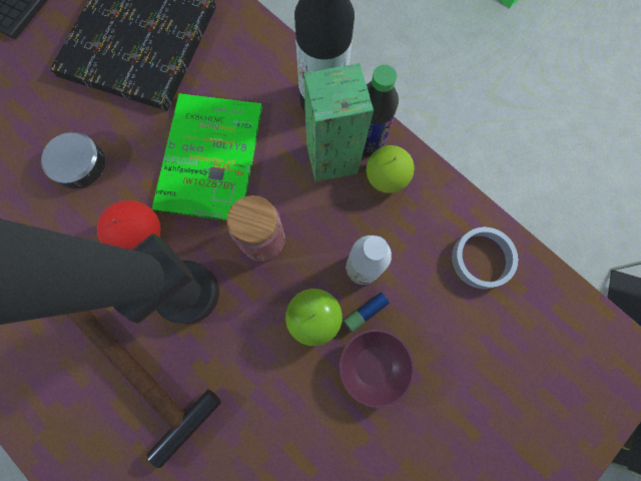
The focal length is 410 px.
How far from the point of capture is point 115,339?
0.585 m

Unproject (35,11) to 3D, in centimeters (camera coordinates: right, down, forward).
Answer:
(-50.3, -40.4, 72.3)

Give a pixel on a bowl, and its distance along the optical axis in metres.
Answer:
(377, 368), 0.589 metres

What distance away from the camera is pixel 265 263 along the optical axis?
62.8cm

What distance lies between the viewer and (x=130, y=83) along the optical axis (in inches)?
26.48

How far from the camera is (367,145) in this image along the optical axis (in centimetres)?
63.6

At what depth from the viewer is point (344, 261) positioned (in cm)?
63.0

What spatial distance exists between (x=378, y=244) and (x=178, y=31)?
0.517 metres

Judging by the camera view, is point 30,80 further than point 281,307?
Yes

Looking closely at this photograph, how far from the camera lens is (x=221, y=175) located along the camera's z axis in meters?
0.648

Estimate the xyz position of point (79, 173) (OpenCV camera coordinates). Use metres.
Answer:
(-0.365, -0.101, 0.621)

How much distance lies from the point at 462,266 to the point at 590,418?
27.7 cm

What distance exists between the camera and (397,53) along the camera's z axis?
5.726ft

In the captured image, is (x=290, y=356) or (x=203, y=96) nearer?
(x=290, y=356)

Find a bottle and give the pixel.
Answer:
(382, 107)

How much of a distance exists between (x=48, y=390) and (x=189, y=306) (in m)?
0.237

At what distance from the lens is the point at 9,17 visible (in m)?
0.710

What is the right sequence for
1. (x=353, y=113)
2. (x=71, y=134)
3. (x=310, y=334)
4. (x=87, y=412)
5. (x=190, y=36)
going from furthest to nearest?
1. (x=190, y=36)
2. (x=71, y=134)
3. (x=87, y=412)
4. (x=310, y=334)
5. (x=353, y=113)

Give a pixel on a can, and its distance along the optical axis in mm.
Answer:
(73, 160), 626 mm

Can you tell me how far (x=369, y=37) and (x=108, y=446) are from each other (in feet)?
5.706
